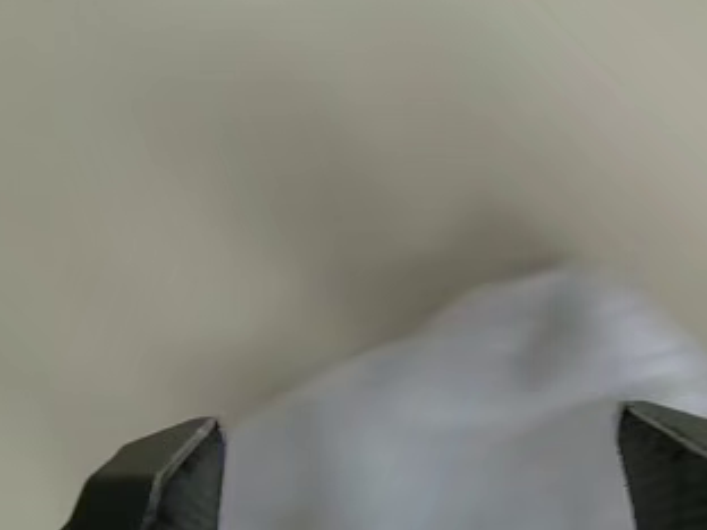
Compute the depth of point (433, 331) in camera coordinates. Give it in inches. I'd estimate 5.9 inches.
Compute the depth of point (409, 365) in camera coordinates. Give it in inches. I'd estimate 5.7 inches.
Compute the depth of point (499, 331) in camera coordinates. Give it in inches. I'd estimate 5.9 inches.
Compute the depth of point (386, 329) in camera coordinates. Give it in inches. I'd estimate 6.2 inches.
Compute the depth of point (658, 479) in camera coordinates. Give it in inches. I'd estimate 3.5 inches.
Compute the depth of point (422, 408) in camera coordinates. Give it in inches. I'd estimate 5.6 inches.
